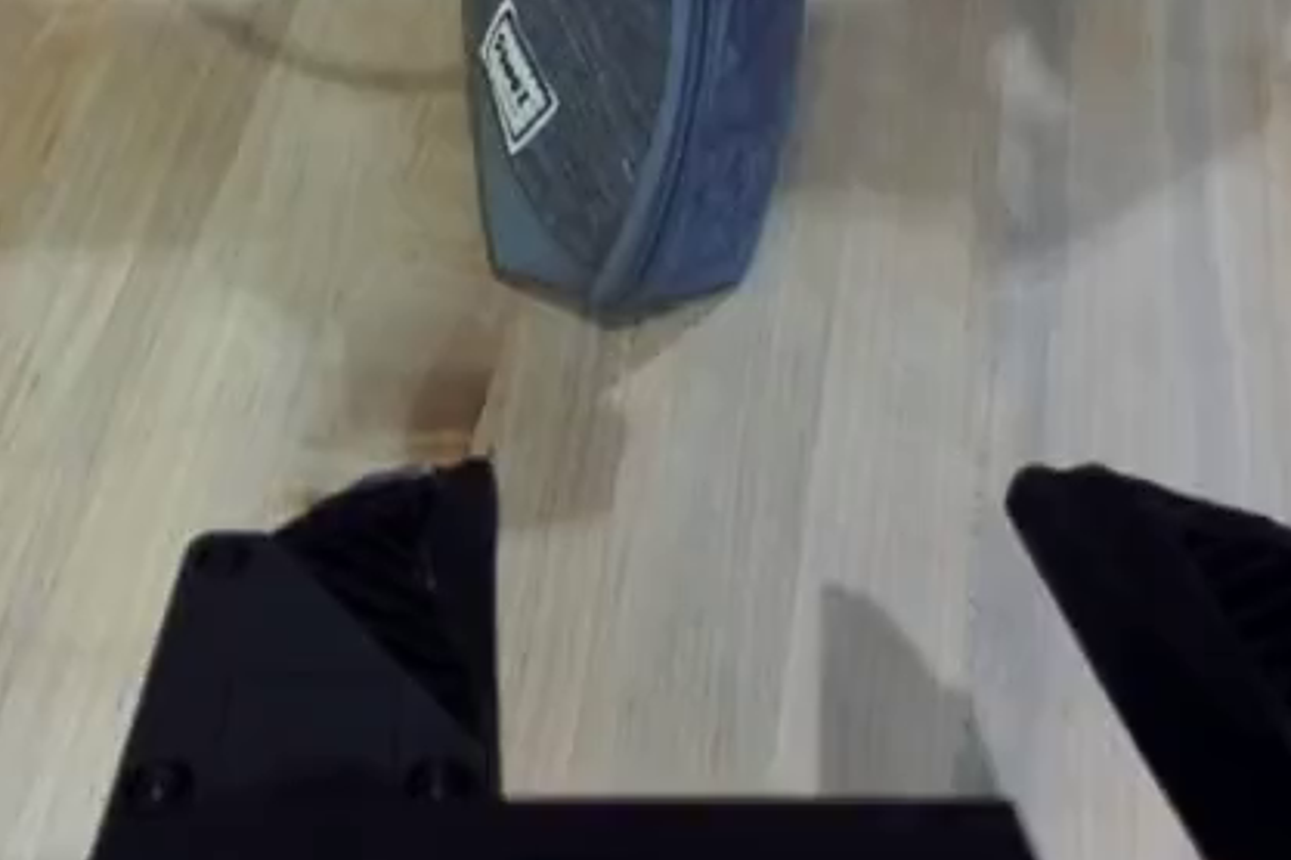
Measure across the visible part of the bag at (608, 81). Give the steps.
True span ≈ 9.0 cm
Endpoints: (469, 81), (797, 81)
Span in the image = 797 - 469 = 328 px
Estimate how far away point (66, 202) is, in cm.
32.2
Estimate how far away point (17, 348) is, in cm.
30.3
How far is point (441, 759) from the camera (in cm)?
8.8
